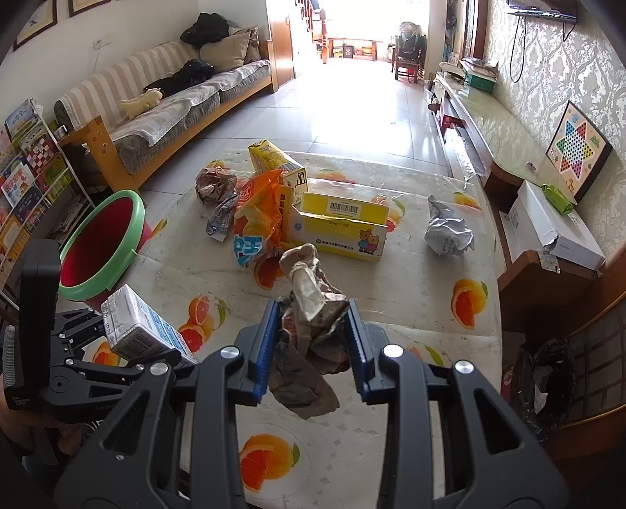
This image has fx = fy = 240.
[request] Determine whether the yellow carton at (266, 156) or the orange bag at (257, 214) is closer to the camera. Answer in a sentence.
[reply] Measured from the camera, the closer of the yellow carton at (266, 156) and the orange bag at (257, 214) is the orange bag.
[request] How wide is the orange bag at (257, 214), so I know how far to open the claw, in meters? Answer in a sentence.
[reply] For the orange bag at (257, 214), the width is 0.055 m.
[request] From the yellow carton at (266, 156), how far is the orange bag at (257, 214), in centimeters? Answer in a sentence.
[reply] The 3D distance between the yellow carton at (266, 156) and the orange bag at (257, 214) comes to 14.3 cm.
